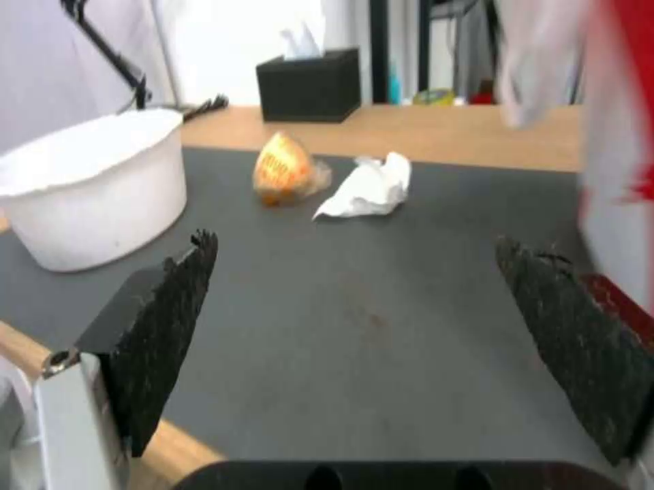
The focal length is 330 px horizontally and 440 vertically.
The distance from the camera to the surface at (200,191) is 0.503 m.
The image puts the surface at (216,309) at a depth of 0.306 m.
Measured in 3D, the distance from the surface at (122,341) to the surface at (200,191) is 0.463 m.
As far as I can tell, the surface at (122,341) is 0.072 m from the camera.
